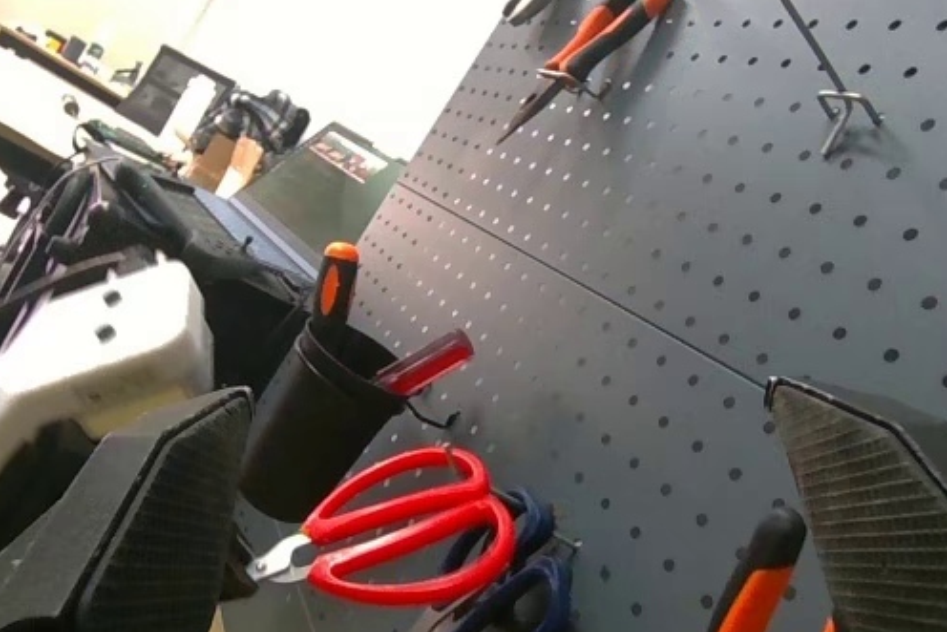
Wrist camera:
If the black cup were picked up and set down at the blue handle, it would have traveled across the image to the right.
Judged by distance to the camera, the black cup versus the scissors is farther.
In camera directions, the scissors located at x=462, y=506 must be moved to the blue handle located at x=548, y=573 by 3.8 centimeters right, 3.6 centimeters down and 3.0 centimeters forward.
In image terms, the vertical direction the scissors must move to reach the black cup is up.
